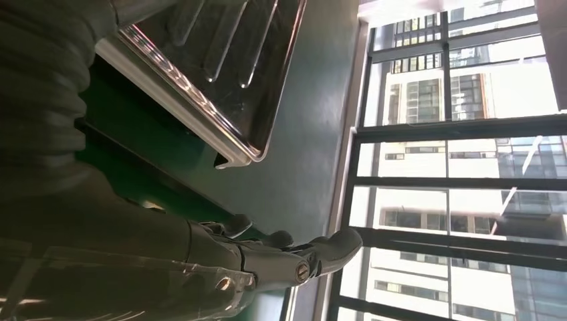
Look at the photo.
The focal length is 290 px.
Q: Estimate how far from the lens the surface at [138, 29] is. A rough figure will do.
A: 193 millimetres
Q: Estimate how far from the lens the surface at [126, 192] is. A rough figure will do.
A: 302 millimetres
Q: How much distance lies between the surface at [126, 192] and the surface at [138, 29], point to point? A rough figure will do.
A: 176 millimetres
